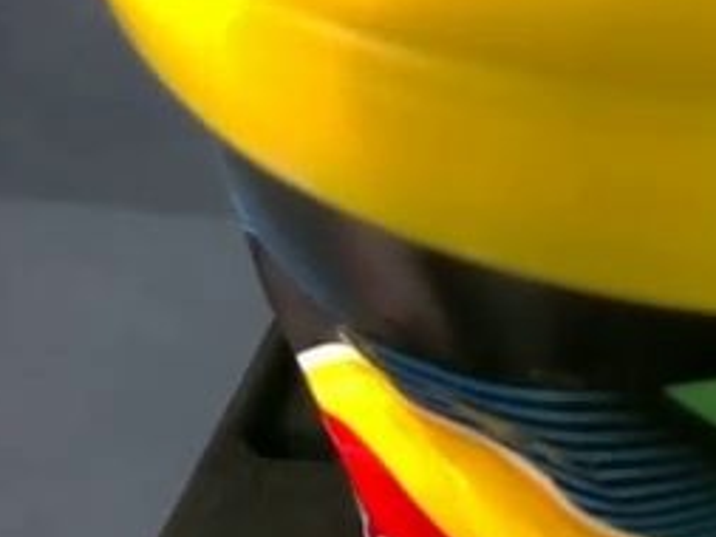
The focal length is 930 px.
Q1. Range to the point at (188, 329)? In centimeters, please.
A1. Maybe 27.1 cm.

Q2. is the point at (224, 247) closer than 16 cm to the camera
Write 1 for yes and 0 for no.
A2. 0

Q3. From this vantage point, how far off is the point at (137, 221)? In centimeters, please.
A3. Estimated at 29.6 cm.

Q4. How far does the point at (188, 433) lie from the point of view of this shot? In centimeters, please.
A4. It's 25.2 cm away.

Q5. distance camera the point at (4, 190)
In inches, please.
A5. Close to 12.0 in.

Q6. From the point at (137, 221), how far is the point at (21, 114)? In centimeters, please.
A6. The distance is about 6.6 cm.

